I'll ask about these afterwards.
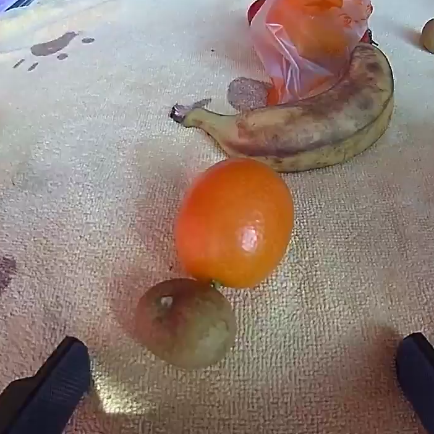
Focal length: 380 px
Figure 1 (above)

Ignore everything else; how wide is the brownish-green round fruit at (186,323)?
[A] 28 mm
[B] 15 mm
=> A
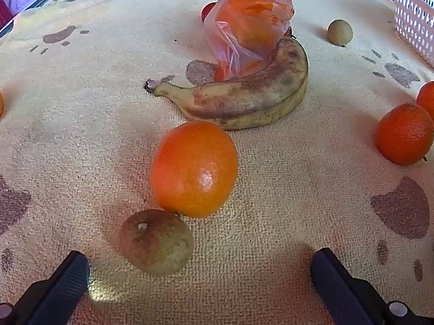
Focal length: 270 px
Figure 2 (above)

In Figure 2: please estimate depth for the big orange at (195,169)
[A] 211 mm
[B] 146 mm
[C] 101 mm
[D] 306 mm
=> C
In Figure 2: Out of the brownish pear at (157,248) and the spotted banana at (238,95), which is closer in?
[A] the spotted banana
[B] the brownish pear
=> B
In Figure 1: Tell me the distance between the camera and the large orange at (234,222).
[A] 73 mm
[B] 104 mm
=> B
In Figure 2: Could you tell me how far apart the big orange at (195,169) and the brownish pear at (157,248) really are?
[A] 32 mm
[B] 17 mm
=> A
